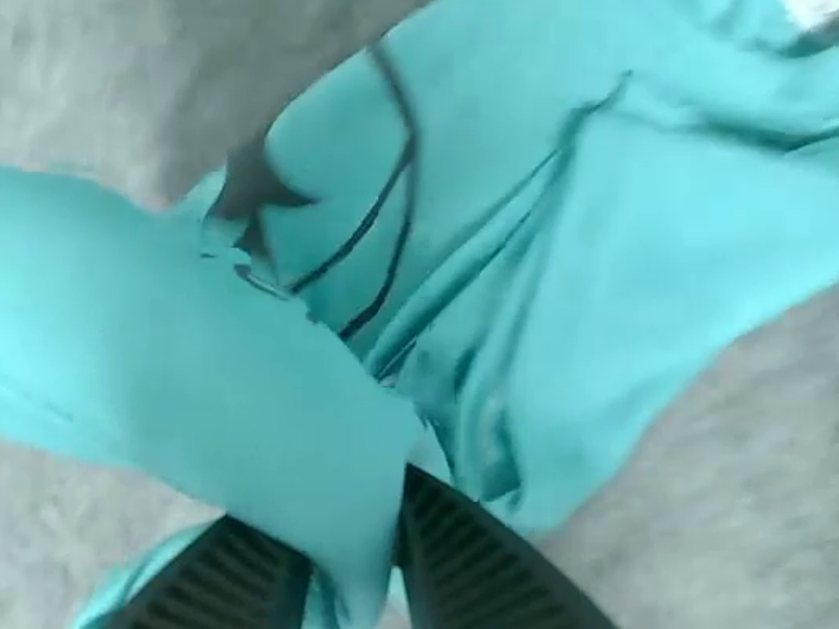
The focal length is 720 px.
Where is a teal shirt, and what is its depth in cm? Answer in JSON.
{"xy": [563, 237], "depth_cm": 17.1}
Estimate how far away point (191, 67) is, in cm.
17.9
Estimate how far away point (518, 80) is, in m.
0.168
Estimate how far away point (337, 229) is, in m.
0.176
